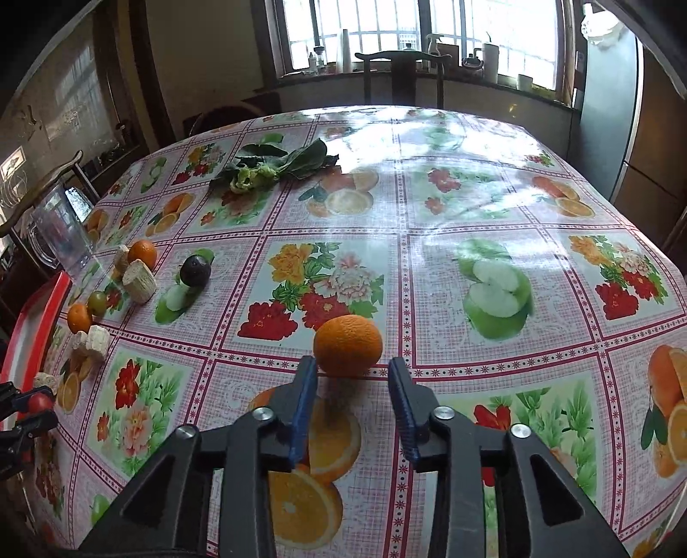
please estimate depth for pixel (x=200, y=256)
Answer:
It's about 7.6 inches away.
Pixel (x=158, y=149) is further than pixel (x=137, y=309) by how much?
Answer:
Something like 41.6 inches.
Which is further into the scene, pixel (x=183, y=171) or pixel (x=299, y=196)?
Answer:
Pixel (x=183, y=171) is deeper.
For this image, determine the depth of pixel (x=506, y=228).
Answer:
Around 7.6 inches.
